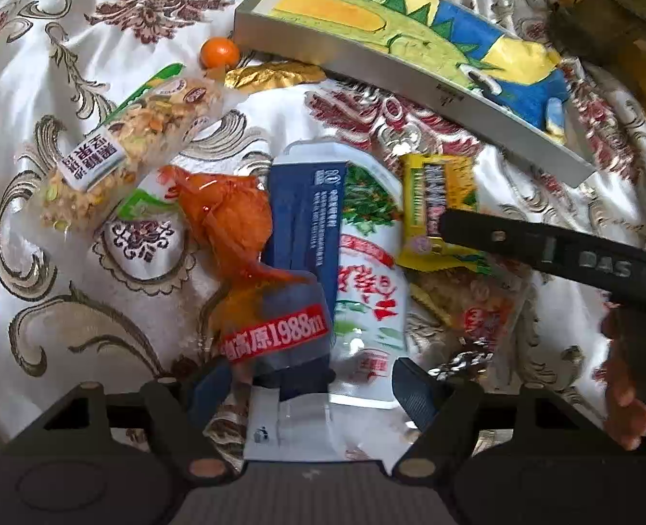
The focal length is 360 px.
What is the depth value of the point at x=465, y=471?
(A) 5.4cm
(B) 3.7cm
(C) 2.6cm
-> A
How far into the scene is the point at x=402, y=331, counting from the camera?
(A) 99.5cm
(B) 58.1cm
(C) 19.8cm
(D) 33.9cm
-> C
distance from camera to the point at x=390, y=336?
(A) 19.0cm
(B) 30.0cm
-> A
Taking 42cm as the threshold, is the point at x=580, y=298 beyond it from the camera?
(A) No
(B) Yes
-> A
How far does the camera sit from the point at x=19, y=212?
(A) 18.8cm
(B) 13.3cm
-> B
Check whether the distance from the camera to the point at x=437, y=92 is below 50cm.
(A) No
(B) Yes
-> B
